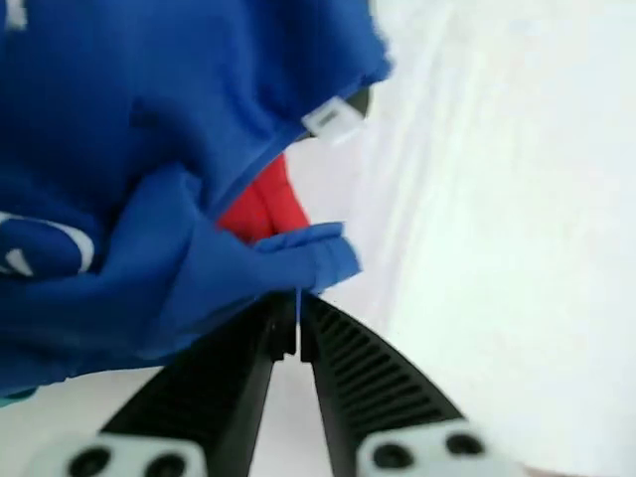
Q: If I'm looking through this camera, how far away is the red shirt at (x=260, y=204) in meters?
A: 0.156 metres.
Q: delta depth the spot at pixel (x=610, y=54) vs the spot at pixel (x=191, y=404) in meters?
A: 0.065 metres.
Q: I need to know which of the spot at pixel (x=369, y=193) and the spot at pixel (x=543, y=454) is farther from the camera.
A: The spot at pixel (x=543, y=454).
Q: Next, the distance between the spot at pixel (x=345, y=388) and the red shirt at (x=260, y=204). I need it in meters.
A: 0.083 metres.
